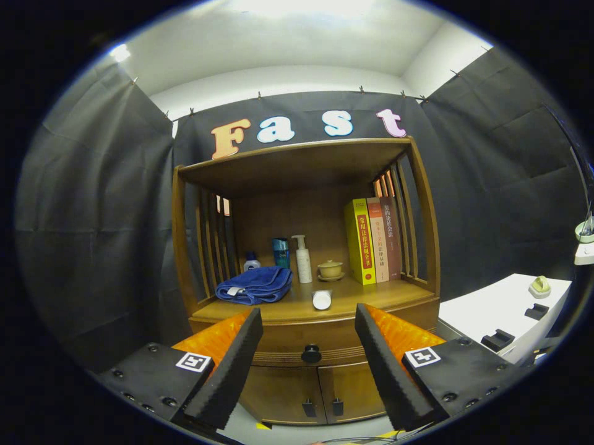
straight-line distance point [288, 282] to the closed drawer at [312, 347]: 251 mm
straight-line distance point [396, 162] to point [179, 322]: 1309 mm
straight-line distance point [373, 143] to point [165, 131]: 1569 mm
